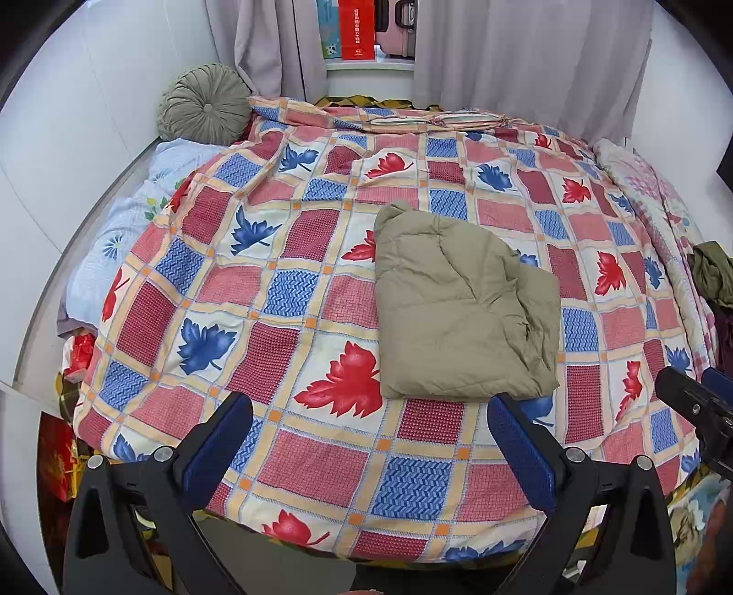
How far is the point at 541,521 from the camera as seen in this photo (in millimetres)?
282

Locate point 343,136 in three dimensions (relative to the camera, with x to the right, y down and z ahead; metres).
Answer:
(-0.075, -0.519, 0.714)

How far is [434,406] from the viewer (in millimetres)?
416

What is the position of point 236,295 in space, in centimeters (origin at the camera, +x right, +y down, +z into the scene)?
(-26.0, -3.5, 51.2)

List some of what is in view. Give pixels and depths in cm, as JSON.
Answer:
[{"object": "olive-green padded garment", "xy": [463, 306], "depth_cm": 38.2}]

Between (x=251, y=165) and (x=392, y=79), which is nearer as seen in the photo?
(x=251, y=165)

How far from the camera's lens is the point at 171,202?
0.50m

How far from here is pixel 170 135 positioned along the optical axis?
1.937ft

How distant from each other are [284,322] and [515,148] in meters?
0.87

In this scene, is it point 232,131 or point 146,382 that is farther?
point 232,131

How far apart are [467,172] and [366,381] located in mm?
577

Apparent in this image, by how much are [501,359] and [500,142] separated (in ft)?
2.55

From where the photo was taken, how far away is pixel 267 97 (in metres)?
0.72

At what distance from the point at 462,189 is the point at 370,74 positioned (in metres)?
0.76

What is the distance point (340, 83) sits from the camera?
36.24 inches

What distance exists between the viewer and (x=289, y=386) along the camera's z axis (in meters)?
0.42

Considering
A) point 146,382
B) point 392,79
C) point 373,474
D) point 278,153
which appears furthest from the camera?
point 392,79

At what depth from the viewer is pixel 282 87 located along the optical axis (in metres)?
0.82
